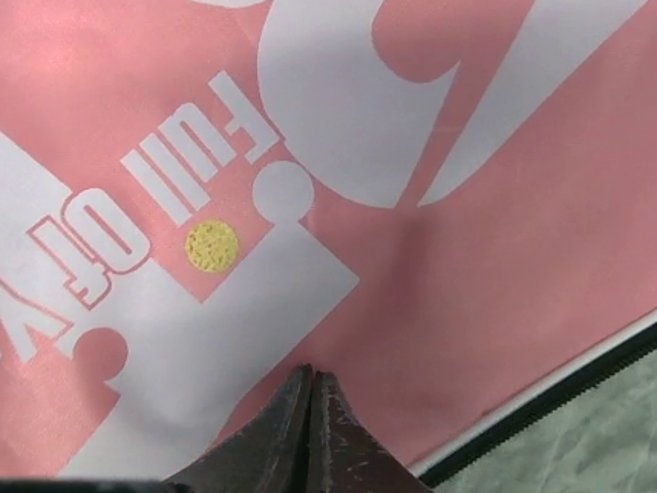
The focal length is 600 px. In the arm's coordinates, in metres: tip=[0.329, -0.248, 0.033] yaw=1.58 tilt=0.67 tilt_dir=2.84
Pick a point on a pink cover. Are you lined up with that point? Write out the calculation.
Pink cover: at (161, 175)
Spot straight below the gripper: (306, 370)
Offset right in the picture: about -0.034 m
Offset up in the picture: about 0.050 m
Picture right, in the arm's axes = (cos(yaw), sin(yaw)) = (cos(1.58), sin(1.58)) = (-0.009, 1.000)
Picture up, in the arm's axes = (-sin(yaw), cos(yaw)) = (-1.000, -0.009)
Move = offset right * picture right + offset up * picture up = -0.034 * (-0.009, 1.000) + 0.050 * (-1.000, -0.009) = (-0.050, -0.034) m
Target = tip + move = (0.329, -0.248) + (-0.050, -0.034) = (0.279, -0.282) m
Length of the move = sqrt((-0.050)^2 + (-0.034)^2) = 0.060 m
Lined up (within 0.02 m)? 0.060 >= 0.02, so no
